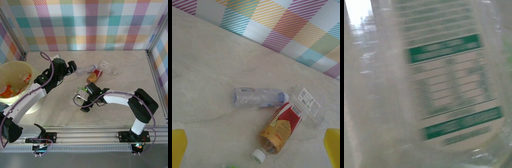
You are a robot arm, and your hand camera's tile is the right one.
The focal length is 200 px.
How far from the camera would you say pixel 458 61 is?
0.430 ft

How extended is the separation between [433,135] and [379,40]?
0.240 feet

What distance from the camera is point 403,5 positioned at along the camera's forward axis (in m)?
0.140

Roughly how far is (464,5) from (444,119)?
78 millimetres

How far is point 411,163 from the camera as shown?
12.1 centimetres

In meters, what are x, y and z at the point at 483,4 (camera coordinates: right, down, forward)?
(0.038, -0.054, 0.137)

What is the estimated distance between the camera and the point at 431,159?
121 millimetres

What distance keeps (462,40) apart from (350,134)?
9.5 cm

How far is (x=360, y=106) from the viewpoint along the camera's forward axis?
0.129 meters

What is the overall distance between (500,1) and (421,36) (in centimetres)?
5.8

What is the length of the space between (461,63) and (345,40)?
0.082m

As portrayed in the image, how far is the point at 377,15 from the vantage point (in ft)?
0.460

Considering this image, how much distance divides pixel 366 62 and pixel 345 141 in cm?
5.4

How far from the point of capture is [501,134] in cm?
12.2

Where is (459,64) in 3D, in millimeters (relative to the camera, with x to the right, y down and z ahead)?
(21, -13, 131)

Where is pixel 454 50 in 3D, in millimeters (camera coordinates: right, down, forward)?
(17, -22, 132)

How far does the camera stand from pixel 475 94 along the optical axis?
0.127 m

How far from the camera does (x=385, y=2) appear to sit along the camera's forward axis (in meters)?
0.141
